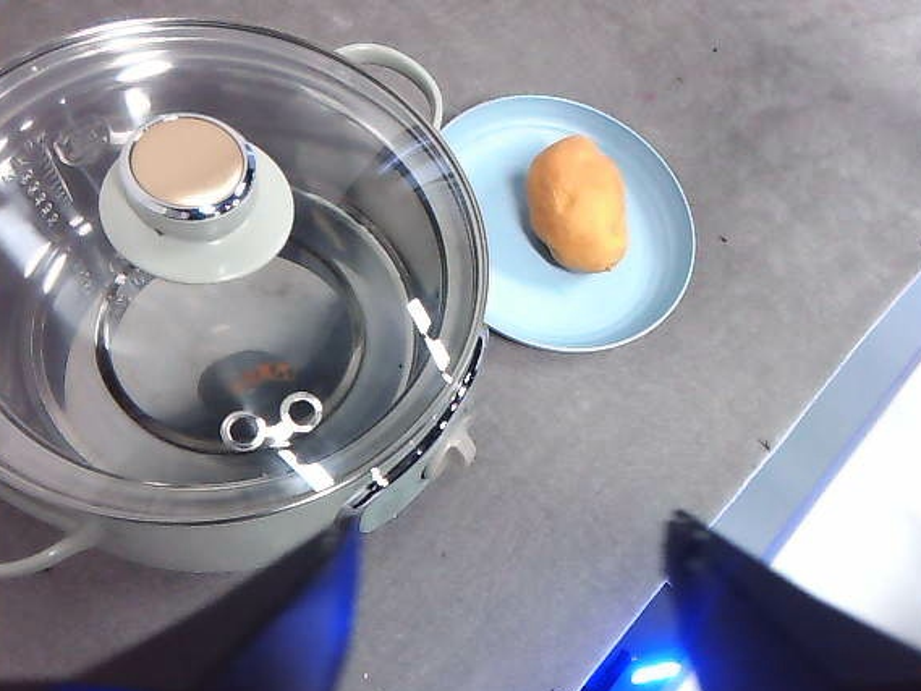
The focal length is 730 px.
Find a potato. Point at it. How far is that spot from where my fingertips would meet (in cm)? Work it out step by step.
Where the fingertips would meet: pixel (513, 537), depth ≈ 13.3 cm
Potato: pixel (577, 201), depth ≈ 47.1 cm
Ahead = object depth - fingertip depth = 47.1 - 13.3 = 33.8 cm
Right of the fingertips ≈ 4.0 cm
Down from the fingertips ≈ -14.7 cm
Straight-line distance = sqrt(ahead^2 + right^2 + down^2) = sqrt(33.8^2 + 4.0^2 + (-14.7)^2) = 37.1 cm
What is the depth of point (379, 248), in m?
0.429
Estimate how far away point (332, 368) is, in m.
0.424
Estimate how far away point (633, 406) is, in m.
0.493
